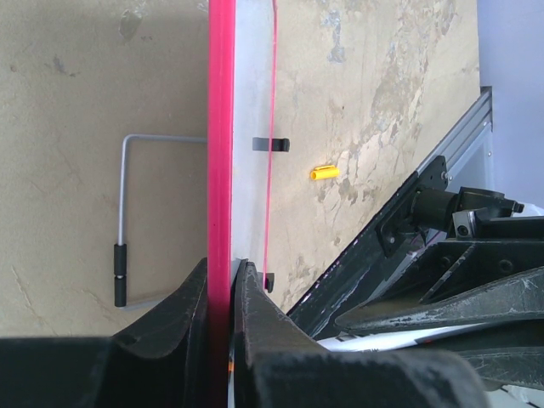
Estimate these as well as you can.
> Which is nearer to the camera, would you say: point 427,62 or point 51,76?
point 51,76
> Depth reading at point 53,308? No need to be exact.
276 mm
> Tell me how far it is between point 51,76 and point 501,111. No need to be exact.
774 mm
> the depth at point 64,99? No need to be exact.
251 mm
